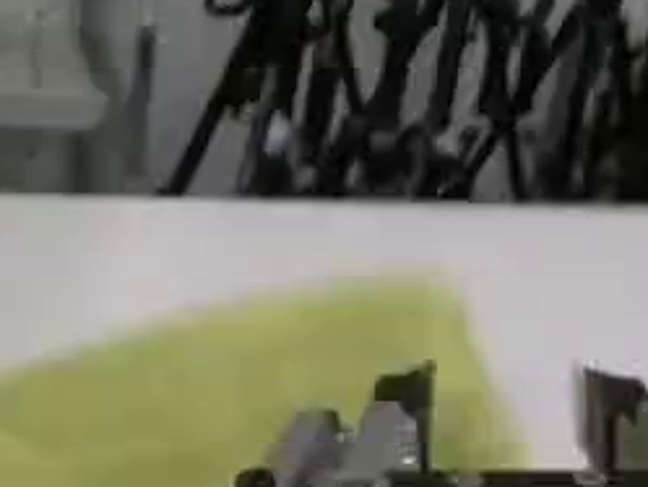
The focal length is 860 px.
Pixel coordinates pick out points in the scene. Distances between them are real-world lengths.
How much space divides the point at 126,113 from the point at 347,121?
16.55 inches

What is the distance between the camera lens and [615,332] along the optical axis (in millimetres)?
480

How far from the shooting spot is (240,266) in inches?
19.18

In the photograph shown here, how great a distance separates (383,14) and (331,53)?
0.466 ft

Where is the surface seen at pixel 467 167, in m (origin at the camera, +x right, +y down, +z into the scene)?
(0.237, -0.124, 1.388)

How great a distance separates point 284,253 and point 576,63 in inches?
44.72

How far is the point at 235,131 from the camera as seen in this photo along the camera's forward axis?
1.419 metres

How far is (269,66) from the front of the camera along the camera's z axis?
45.22 inches

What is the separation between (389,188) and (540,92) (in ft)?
1.425

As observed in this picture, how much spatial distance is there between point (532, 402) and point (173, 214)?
10.06 inches

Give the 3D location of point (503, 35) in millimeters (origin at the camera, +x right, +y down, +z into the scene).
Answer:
(291, -337, 1348)

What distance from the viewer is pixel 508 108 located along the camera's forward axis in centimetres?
142.9

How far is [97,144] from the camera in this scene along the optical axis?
102.5 centimetres

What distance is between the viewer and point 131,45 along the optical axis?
2.943 feet

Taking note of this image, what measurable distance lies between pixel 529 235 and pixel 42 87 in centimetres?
61.0

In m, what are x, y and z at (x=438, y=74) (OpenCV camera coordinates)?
(0.174, -0.254, 1.269)

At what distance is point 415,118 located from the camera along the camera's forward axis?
1.288m

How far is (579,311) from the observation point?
1.641 feet
